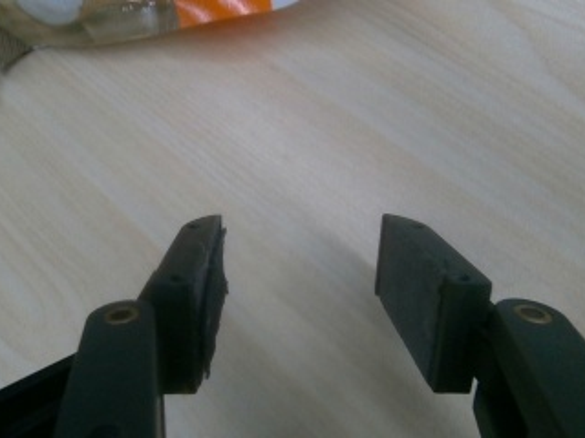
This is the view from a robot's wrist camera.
**Question:** is pixel <382, 415> further away than 200 mm from cam
(yes/no)
**Answer:** No

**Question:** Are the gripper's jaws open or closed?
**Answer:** Open, with nothing between them

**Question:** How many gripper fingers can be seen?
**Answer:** There are two gripper fingers.

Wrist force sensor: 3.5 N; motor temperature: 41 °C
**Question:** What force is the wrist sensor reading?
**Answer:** 3.5 N

**Question:** From this vantage point, how far off is pixel <30, 134>, in millimeters? Roughly is fine.
**Answer:** 159 mm

**Question:** Which one's further back, the bag located at <86, 24> or pixel <415, 281>?
**Answer:** The bag located at <86, 24>

**Question:** Are the camera and pixel <547, 52> separated by more than 100 mm? (yes/no)
**Answer:** Yes

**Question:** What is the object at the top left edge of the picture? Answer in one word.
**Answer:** Package

